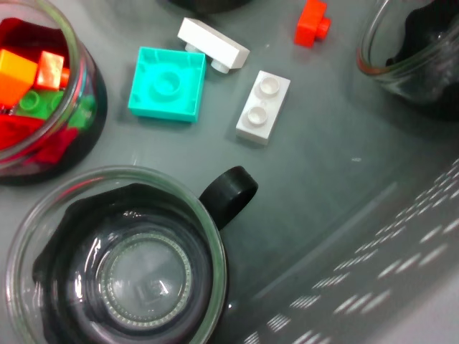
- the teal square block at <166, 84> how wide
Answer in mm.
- approximately 33 millimeters
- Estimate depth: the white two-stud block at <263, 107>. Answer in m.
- approximately 0.199 meters
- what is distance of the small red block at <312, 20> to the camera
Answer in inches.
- approximately 8.1 inches
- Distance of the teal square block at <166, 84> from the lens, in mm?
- approximately 207 millimeters
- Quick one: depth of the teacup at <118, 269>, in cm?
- approximately 18.8 centimeters
